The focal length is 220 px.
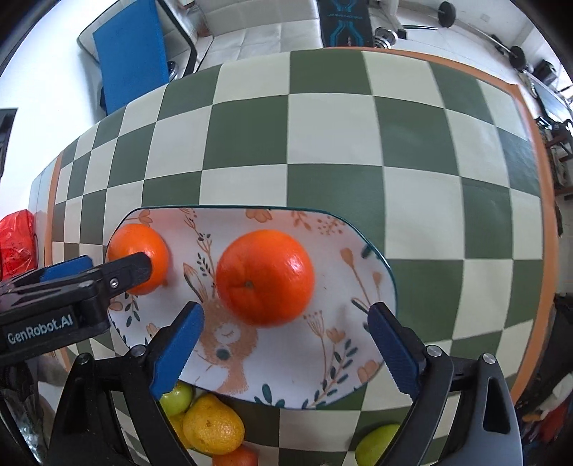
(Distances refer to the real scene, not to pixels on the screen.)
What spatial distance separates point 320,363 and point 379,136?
0.637ft

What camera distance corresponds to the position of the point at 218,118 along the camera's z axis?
185 mm

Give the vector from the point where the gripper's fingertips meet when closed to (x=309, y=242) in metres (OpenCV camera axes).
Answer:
(0.017, -0.037, 0.026)

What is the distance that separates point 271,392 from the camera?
152mm

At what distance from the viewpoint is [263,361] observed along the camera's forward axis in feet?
0.55

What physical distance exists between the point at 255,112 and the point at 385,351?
20.9 cm

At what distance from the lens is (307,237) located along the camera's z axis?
0.503 feet

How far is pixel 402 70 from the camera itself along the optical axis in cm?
15.2

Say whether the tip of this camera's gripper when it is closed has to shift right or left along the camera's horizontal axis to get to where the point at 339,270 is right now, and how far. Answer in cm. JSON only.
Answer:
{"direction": "right", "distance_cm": 3.8}

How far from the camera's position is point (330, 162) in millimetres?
167

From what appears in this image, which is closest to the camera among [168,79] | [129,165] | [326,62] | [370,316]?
[370,316]

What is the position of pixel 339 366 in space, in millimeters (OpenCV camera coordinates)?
(43, 96, 151)

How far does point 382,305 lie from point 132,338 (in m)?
0.23

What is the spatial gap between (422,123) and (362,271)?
0.15m

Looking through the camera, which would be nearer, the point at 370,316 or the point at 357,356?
the point at 370,316

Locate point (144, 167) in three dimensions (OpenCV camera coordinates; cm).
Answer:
(-15.7, -8.4, 20.1)

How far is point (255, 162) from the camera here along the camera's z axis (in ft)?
0.58

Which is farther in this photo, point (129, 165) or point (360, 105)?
point (129, 165)

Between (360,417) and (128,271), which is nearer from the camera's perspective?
(128,271)

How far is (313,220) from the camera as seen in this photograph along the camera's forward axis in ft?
0.47

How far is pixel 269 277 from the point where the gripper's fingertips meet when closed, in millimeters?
23

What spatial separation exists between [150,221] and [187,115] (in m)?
0.12

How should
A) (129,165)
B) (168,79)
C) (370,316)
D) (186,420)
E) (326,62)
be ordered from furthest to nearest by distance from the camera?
(168,79)
(129,165)
(326,62)
(186,420)
(370,316)

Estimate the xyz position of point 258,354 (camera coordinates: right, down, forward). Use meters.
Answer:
(-0.021, 0.093, 0.168)

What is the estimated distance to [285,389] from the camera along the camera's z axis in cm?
15.4

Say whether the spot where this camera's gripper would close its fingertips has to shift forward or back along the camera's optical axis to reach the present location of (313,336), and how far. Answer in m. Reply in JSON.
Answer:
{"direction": "forward", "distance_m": 0.031}

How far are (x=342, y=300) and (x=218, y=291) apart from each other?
0.09 meters
